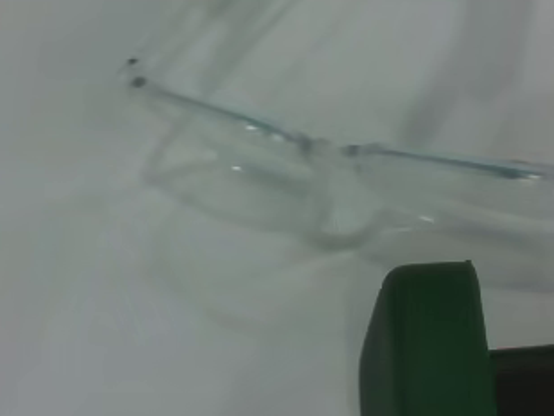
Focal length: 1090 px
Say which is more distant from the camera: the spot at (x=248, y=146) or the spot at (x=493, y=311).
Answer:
spot at (x=248, y=146)
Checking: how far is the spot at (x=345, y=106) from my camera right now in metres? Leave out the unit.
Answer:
0.343
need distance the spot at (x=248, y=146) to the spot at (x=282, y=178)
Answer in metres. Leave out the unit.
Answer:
0.018
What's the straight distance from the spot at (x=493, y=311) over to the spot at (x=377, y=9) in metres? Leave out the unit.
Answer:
0.109
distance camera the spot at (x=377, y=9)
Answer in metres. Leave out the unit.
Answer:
0.353
